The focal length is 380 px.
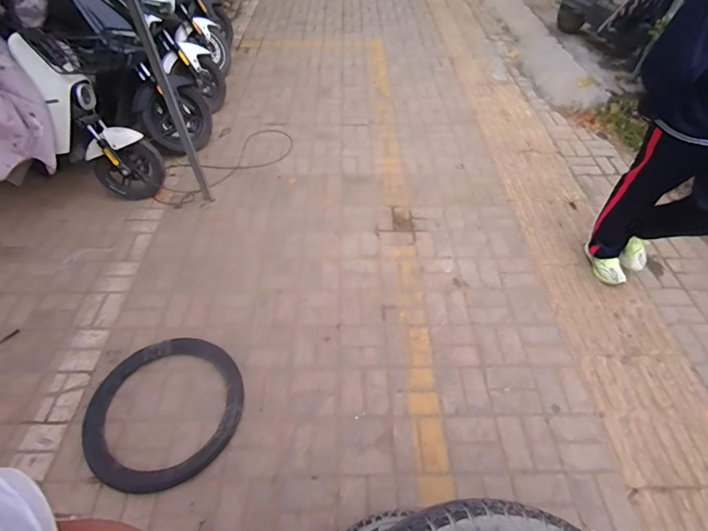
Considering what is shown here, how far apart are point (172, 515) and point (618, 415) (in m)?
1.600

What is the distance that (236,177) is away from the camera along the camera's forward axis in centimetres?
224.2

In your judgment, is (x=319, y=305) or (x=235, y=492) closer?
(x=235, y=492)

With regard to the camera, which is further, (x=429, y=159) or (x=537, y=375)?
(x=429, y=159)

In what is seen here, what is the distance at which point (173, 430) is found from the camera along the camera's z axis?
1385 millimetres

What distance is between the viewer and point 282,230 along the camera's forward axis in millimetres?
1928

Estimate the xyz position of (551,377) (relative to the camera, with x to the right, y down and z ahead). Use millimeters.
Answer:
(781, 443, 1488)

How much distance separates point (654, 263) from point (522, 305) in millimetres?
776

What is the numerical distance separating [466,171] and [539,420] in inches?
57.10

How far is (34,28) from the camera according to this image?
1731mm

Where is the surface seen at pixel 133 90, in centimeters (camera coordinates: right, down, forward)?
(-122.4, -97.2, 208.3)

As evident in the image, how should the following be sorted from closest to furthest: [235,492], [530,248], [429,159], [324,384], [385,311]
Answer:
[235,492]
[324,384]
[385,311]
[530,248]
[429,159]

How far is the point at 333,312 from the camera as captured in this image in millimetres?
1663

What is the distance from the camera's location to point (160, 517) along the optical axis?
3.970 ft

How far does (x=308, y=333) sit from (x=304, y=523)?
668 millimetres

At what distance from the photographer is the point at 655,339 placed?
5.161 feet

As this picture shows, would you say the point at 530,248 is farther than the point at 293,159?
No

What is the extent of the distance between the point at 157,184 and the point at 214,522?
173.8 cm

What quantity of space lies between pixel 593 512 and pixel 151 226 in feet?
7.551

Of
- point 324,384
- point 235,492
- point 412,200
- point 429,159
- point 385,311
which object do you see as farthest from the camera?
point 429,159

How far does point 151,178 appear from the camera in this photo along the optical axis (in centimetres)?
212.6

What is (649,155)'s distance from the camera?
4.502ft

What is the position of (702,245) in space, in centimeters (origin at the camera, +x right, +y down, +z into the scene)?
(176.3, -9.9, 189.8)
